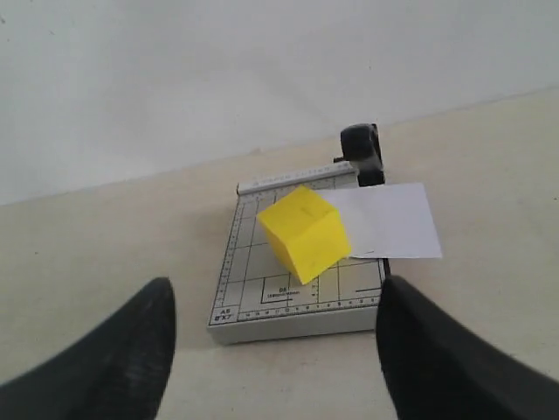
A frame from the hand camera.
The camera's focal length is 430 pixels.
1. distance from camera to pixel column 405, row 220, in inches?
17.4 inches
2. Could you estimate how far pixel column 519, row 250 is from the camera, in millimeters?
423 millimeters
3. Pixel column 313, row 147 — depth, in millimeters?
690 millimeters
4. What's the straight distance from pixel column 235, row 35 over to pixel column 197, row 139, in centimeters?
19.4 centimeters
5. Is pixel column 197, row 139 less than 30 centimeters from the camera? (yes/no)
no
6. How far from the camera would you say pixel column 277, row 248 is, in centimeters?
43.7 centimeters
